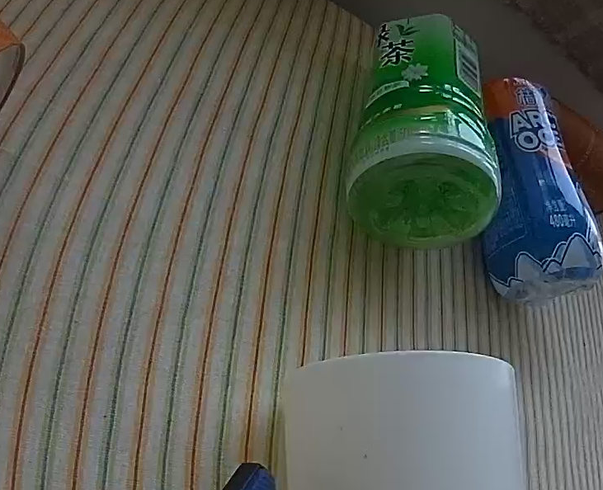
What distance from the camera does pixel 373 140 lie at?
20.1 centimetres

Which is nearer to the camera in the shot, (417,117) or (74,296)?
(74,296)

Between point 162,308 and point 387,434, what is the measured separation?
86mm

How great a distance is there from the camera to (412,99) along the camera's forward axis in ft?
0.677

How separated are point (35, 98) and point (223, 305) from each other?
107 mm

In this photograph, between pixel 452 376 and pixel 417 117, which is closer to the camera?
pixel 452 376

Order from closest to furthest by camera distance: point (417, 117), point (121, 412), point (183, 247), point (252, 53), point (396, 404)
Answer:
point (396, 404)
point (121, 412)
point (183, 247)
point (417, 117)
point (252, 53)

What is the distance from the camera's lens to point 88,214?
0.162m

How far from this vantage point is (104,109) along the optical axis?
18.1 cm

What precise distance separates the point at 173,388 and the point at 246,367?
0.028 meters

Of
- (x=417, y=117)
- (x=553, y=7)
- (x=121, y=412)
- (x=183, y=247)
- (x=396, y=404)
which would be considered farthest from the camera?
(x=553, y=7)

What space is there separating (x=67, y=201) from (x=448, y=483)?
14.5 centimetres

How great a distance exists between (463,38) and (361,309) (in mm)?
157

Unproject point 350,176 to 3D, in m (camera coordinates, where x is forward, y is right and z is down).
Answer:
(0.207, 0.019, -0.028)

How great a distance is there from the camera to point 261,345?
0.178 meters

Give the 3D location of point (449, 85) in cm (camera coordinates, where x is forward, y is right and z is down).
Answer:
(21.5, 6.2, -7.4)

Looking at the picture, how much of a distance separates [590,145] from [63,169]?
34.2 cm

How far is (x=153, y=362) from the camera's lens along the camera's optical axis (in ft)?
0.505

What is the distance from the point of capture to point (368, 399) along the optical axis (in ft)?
0.396

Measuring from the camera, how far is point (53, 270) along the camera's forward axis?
0.148m

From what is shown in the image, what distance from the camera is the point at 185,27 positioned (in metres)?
0.221

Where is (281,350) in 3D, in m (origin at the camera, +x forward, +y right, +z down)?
(0.182, -0.008, 0.037)

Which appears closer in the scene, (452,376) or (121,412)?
(452,376)
